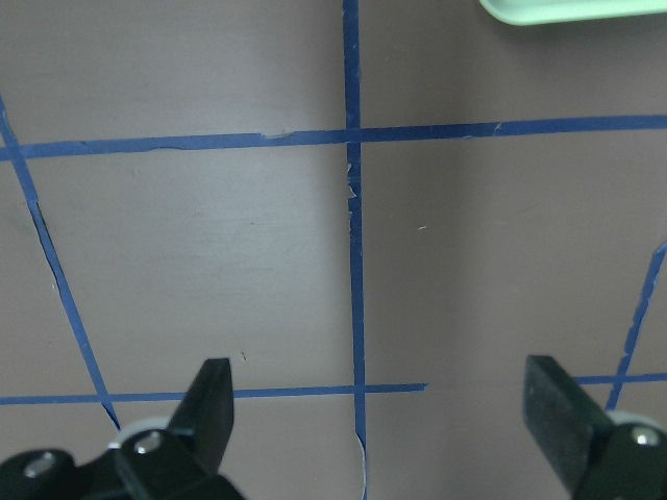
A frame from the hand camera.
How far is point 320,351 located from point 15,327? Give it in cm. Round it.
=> 26 centimeters
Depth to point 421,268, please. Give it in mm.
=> 387 millimeters
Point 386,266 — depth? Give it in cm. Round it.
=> 39 centimeters
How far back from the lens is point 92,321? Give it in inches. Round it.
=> 16 inches
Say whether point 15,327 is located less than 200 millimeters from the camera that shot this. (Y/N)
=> N
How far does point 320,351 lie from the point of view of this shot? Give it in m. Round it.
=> 0.42 meters
